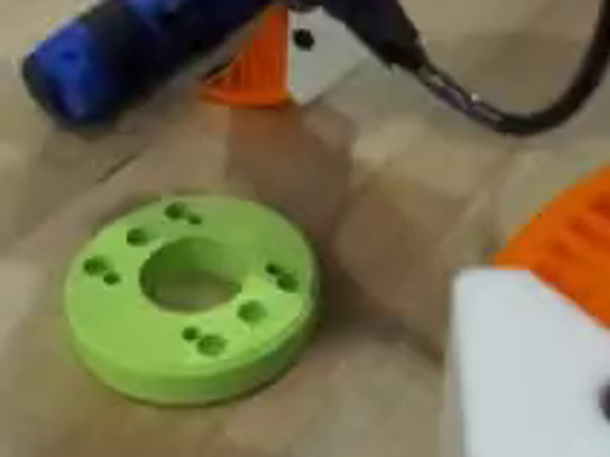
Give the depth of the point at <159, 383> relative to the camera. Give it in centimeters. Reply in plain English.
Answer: Measured from the camera, the point at <159, 383> is 35.3 centimeters away.
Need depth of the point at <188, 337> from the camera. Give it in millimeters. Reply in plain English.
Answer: Relative to the camera, the point at <188, 337> sits at a depth of 363 millimeters.
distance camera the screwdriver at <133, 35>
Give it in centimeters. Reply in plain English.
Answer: The camera is separated from the screwdriver at <133, 35> by 47.4 centimeters.
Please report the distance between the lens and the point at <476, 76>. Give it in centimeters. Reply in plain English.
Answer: The distance between the lens and the point at <476, 76> is 50.1 centimeters.
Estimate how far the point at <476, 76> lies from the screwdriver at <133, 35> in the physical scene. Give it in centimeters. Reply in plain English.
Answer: As the crow flies, the screwdriver at <133, 35> to the point at <476, 76> is 16.2 centimeters.
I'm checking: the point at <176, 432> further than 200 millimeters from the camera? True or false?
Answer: True.
